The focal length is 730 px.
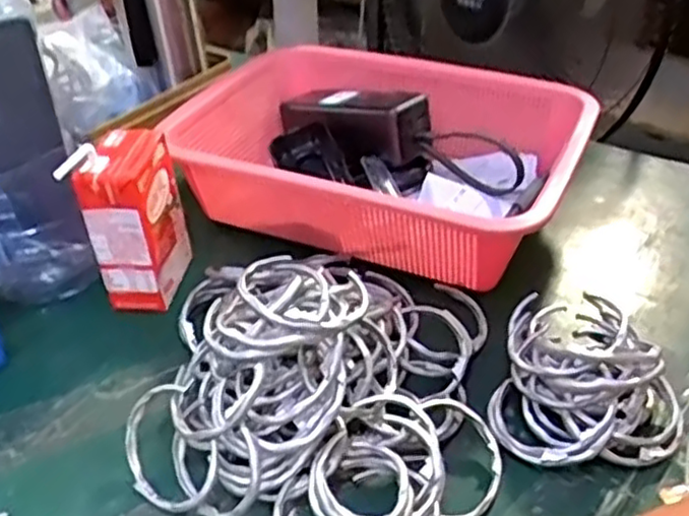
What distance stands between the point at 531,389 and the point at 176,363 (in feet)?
0.71

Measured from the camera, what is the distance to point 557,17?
2.324 ft

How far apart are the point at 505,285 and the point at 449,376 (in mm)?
104

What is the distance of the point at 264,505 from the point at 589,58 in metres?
0.51

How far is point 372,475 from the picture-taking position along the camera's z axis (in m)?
0.39

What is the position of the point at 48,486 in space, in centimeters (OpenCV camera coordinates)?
(-16.0, 12.3, 39.1)

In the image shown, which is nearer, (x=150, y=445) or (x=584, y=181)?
(x=150, y=445)

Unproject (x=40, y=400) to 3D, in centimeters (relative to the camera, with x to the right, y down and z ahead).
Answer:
(-18.6, 8.7, 44.4)

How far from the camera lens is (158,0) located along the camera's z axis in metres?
0.65

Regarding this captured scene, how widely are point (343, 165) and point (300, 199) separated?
0.07 m

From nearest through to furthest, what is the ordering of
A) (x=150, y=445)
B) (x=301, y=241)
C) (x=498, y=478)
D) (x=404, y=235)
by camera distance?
(x=498, y=478)
(x=150, y=445)
(x=404, y=235)
(x=301, y=241)

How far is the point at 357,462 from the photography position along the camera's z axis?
1.241ft

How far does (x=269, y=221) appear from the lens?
54.0cm

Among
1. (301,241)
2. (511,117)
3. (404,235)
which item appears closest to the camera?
(404,235)

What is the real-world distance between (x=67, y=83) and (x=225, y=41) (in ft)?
5.23

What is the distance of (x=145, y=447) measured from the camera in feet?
1.36

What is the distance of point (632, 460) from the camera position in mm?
388

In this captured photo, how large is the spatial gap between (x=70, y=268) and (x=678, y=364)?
0.44 metres

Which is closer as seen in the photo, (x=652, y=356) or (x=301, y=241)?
(x=652, y=356)

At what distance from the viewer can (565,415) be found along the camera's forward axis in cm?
39.8

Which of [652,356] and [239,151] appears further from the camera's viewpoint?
[239,151]

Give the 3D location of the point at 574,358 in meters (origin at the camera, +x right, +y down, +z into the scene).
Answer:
(0.125, 0.054, 0.393)

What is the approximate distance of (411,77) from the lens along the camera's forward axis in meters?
0.65
